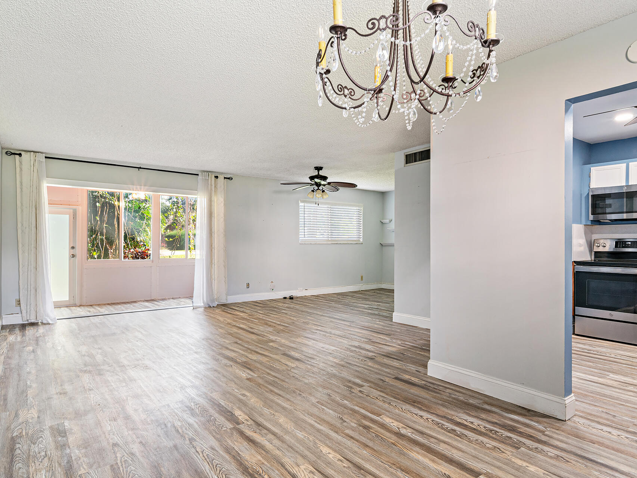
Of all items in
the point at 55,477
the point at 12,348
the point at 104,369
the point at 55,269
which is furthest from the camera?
the point at 55,269

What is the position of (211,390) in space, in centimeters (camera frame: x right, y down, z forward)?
(-85, 120, 303)

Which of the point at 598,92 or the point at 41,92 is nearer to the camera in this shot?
the point at 598,92

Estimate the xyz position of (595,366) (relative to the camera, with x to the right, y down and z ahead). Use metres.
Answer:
(2.62, 1.21, 3.49)

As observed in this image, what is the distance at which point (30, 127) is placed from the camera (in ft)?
14.8

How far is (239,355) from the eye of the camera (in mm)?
4000

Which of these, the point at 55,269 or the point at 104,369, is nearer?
the point at 104,369

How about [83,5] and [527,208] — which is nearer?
[83,5]

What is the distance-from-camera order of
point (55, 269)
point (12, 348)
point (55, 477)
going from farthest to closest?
point (55, 269), point (12, 348), point (55, 477)

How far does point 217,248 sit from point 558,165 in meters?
5.81

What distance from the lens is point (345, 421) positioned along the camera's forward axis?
2458mm

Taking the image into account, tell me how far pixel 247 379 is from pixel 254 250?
471cm

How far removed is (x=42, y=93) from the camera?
138 inches

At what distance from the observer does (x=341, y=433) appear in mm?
2313

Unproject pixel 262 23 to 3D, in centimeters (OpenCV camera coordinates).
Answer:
(-34, -131, 232)

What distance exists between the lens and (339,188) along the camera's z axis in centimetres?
892

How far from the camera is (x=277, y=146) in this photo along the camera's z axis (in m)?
5.28

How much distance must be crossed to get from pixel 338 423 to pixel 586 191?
4628mm

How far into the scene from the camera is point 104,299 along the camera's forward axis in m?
7.80

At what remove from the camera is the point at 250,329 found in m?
5.16

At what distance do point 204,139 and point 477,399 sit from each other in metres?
4.24

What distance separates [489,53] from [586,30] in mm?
1075

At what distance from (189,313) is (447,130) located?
5.08 m
